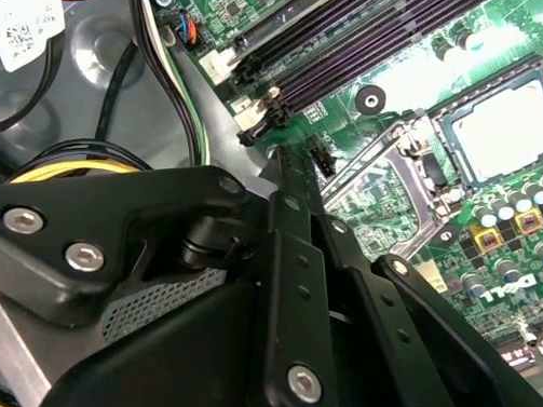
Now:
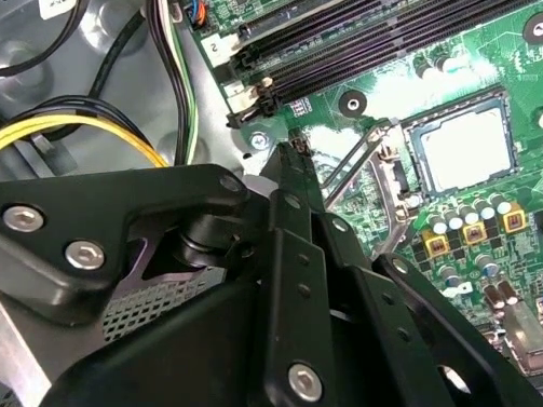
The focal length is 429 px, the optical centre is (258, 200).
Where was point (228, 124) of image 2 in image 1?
[241, 142]
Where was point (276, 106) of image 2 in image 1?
[288, 116]
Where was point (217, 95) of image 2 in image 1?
[225, 114]
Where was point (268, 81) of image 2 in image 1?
[274, 91]
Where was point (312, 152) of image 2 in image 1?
[334, 159]
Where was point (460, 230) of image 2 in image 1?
[512, 219]
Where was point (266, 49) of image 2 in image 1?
[267, 57]
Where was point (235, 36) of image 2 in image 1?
[231, 49]
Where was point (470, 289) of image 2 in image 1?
[533, 282]
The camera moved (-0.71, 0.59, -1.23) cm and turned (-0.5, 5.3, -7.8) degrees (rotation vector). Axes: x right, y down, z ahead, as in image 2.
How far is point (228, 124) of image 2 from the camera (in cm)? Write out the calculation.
Same point in image 1: (241, 142)
Lens distortion: small
Without the rotation = (241, 142) rotated by (0.5, -5.3, 7.8) degrees = (209, 133)
Disparity in x = 209 − 228 = -19 px
Pixels from centre = 209 − 258 = -49 px
Depth = (focal length × move right − pixels from centre × move ahead) / disparity = (429 × (-0.71) − (-49) × (-1.23)) / (-19) = (-304.59 − 60.27) / (-19) = -364.86 / (-19) = 19.2 cm
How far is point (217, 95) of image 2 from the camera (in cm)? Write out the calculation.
Same point in image 1: (225, 114)
Lens distortion: small
Without the rotation = (225, 114) rotated by (0.5, -5.3, 7.8) degrees = (197, 103)
Disparity in x = 197 − 217 = -20 px
Pixels from centre = 197 − 258 = -61 px
Depth = (focal length × move right − pixels from centre × move ahead) / disparity = (429 × (-0.71) − (-61) × (-1.23)) / (-20) = (-304.59 − 75.03) / (-20) = -379.62 / (-20) = 19.0 cm
